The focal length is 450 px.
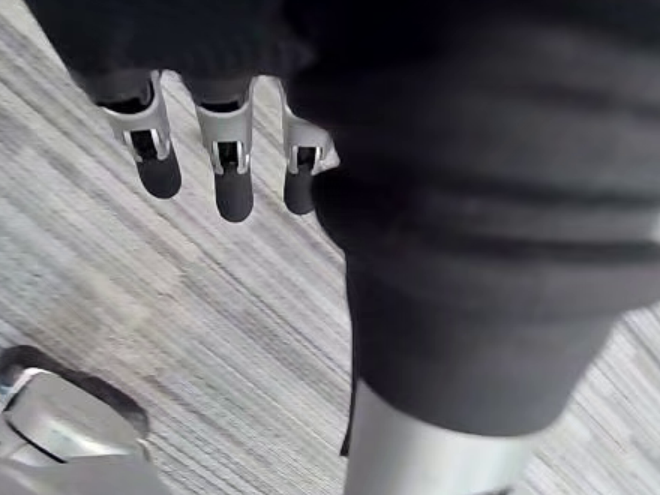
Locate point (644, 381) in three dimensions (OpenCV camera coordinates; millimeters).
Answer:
(592, 256, 904)

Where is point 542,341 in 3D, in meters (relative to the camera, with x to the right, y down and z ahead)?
(0.030, 0.014, 0.068)

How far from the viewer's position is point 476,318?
0.211 ft

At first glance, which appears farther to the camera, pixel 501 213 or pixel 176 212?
pixel 176 212

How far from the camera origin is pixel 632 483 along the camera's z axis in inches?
35.09

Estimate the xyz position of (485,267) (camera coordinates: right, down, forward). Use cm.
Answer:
(2.0, 0.3, 6.0)

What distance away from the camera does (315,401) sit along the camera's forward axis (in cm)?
61.3

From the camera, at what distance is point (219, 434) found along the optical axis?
56.1 cm

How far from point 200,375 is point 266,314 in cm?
11.4

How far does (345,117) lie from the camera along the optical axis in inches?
2.41

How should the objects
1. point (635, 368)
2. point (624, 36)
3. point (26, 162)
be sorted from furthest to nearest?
point (635, 368)
point (26, 162)
point (624, 36)

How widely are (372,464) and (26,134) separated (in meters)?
0.552

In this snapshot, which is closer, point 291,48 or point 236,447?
point 291,48

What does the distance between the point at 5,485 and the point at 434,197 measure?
0.504 ft

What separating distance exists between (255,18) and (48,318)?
0.539m

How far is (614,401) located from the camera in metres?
0.864

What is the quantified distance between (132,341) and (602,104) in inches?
21.88

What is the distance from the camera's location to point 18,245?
18.89 inches

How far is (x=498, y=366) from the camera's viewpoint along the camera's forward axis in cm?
6.9

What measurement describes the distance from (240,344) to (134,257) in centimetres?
17.2

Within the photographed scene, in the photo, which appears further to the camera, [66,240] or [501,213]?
[66,240]

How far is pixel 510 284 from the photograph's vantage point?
61mm

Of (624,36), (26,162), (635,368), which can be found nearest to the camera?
(624,36)
